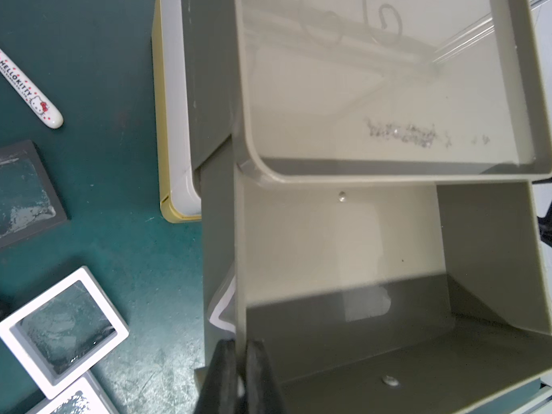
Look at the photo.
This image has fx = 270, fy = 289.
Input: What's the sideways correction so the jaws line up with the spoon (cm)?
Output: left by 17.1
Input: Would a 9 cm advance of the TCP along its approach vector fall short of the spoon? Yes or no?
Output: Yes
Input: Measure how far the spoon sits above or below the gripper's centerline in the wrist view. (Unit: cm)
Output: up by 5.2
